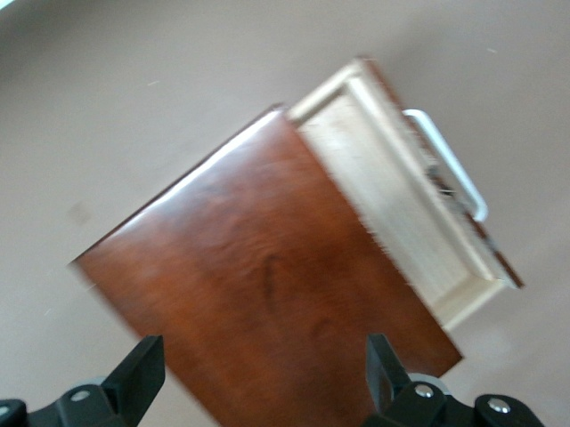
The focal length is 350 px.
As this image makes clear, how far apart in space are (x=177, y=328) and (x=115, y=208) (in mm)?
273

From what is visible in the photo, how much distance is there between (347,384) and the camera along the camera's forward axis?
0.374m

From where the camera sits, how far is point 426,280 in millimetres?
464

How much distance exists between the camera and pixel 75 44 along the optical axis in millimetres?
501

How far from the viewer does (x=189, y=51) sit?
515mm

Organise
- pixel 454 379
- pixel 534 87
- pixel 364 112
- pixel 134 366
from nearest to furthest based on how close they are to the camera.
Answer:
pixel 134 366, pixel 364 112, pixel 534 87, pixel 454 379

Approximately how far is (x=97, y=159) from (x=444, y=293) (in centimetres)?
54.3

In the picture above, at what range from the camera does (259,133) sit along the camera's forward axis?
1.093ft

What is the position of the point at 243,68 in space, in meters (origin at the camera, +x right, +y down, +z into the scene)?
(-0.067, -0.227, 0.524)

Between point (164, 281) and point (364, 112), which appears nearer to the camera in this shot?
point (164, 281)

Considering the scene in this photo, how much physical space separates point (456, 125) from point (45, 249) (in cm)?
68.2

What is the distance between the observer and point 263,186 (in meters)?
0.340

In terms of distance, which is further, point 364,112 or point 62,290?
point 62,290

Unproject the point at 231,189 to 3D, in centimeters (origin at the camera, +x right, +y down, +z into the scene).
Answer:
(-5.5, -2.7, 33.7)

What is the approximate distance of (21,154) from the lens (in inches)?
20.21

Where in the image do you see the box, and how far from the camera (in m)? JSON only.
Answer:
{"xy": [267, 294], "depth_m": 0.353}

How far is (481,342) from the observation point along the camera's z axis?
2.010ft

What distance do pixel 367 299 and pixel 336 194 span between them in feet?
0.382

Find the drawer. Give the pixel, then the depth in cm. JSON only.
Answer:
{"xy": [401, 205], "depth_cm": 44.7}
